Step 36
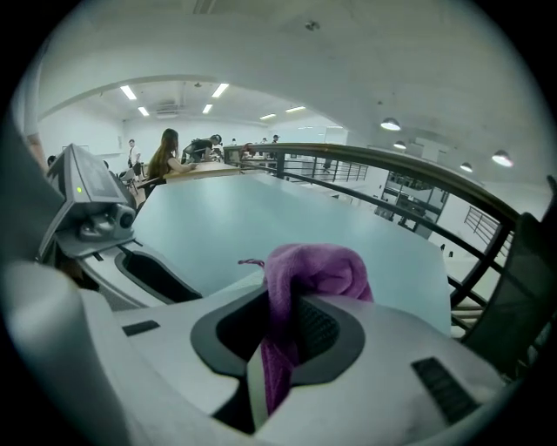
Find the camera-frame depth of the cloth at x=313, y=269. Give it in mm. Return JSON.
{"estimate_mm": 94}
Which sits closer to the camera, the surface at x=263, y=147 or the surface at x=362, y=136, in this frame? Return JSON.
{"estimate": "surface at x=263, y=147"}
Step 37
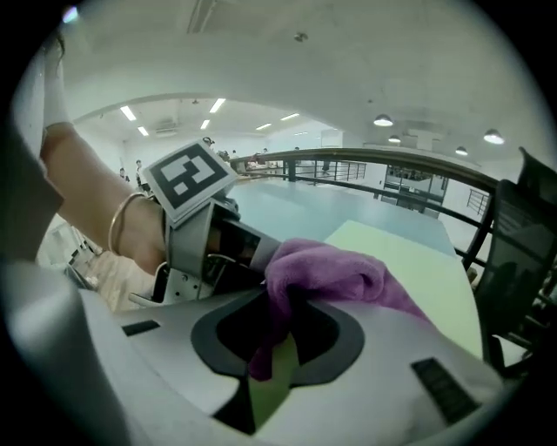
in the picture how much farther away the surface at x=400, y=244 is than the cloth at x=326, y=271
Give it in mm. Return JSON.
{"estimate_mm": 83}
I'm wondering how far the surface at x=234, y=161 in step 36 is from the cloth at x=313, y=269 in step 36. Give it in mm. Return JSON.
{"estimate_mm": 2378}
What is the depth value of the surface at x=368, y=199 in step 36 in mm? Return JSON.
{"estimate_mm": 589}
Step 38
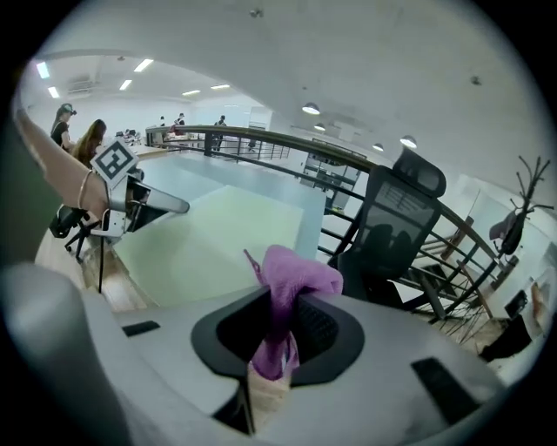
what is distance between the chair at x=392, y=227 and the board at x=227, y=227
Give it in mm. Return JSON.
{"estimate_mm": 730}
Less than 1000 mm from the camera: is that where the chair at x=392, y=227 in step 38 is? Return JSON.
{"estimate": true}
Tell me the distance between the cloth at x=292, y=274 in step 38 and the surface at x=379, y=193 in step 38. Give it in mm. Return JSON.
{"estimate_mm": 639}
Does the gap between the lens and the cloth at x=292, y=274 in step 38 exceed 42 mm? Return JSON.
{"estimate": true}
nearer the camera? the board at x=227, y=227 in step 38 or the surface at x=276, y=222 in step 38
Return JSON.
{"estimate": "board at x=227, y=227 in step 38"}
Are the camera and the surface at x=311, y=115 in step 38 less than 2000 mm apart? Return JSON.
{"estimate": false}
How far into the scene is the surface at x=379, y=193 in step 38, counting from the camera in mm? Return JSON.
{"estimate_mm": 512}
